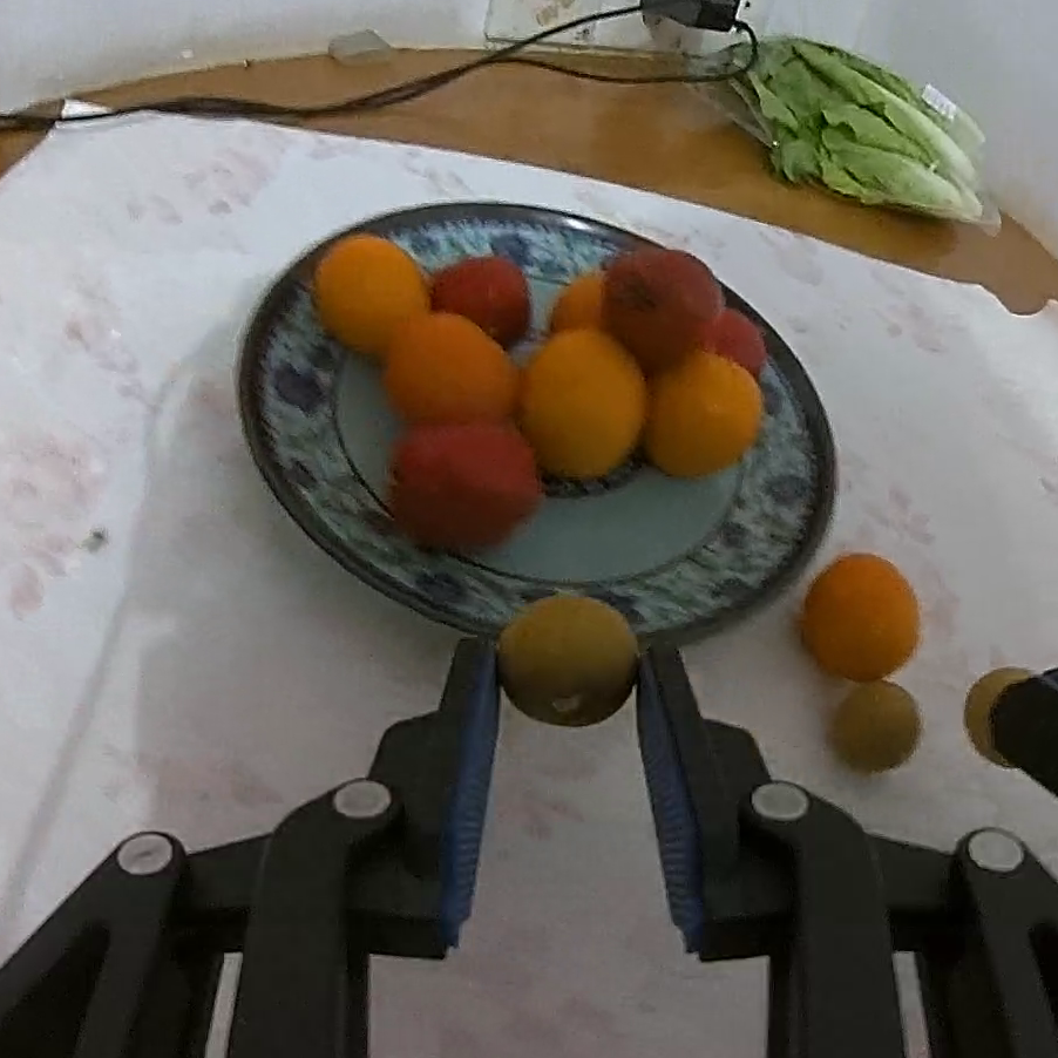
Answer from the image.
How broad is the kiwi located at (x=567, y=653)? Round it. roughly 2 cm
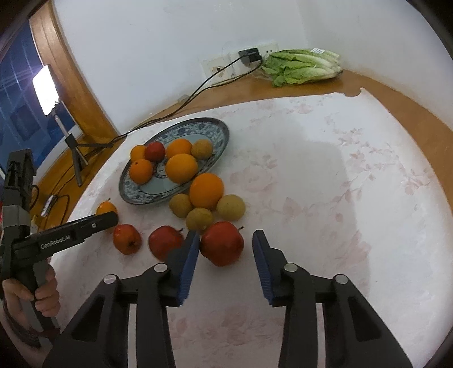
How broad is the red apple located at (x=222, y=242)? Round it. roughly 3 cm
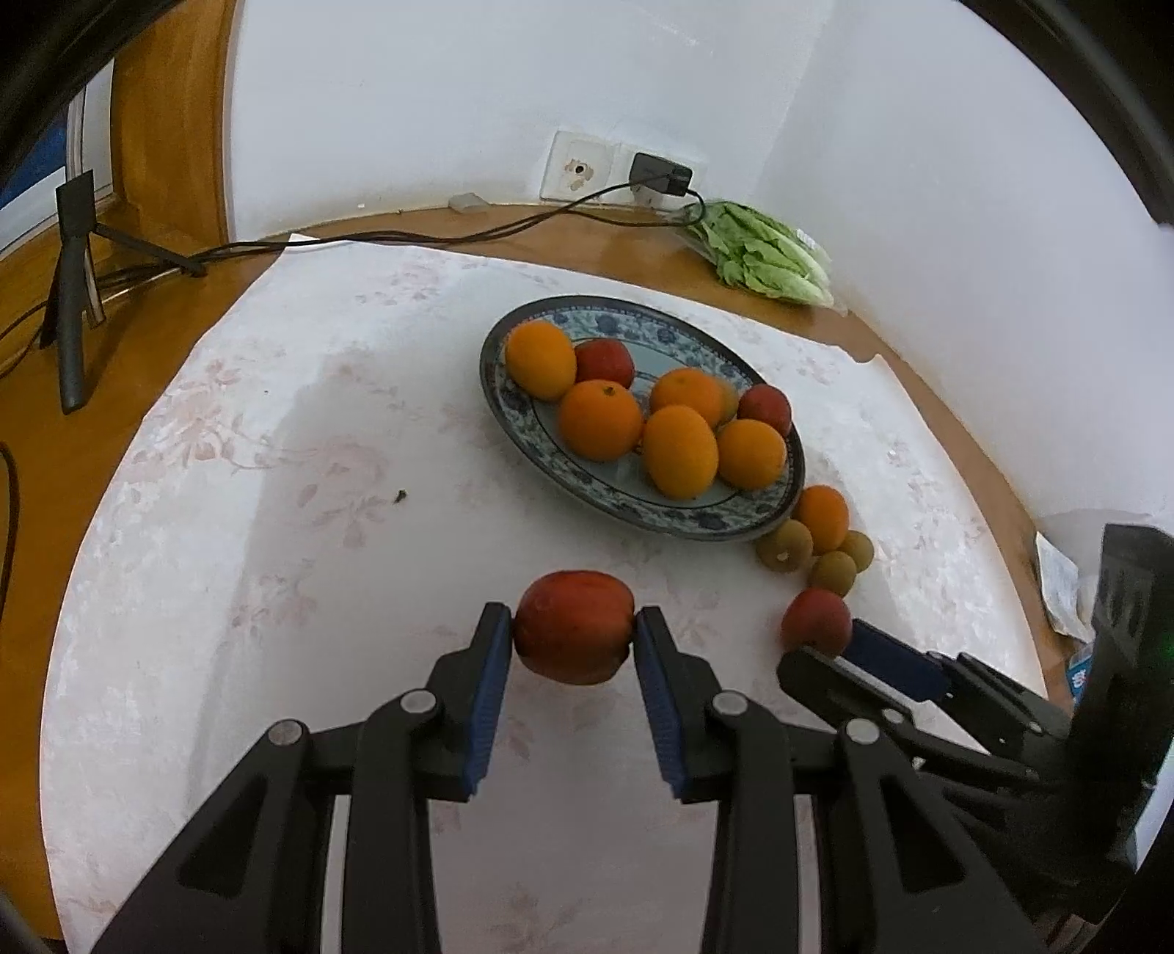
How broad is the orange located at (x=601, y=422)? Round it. roughly 3 cm
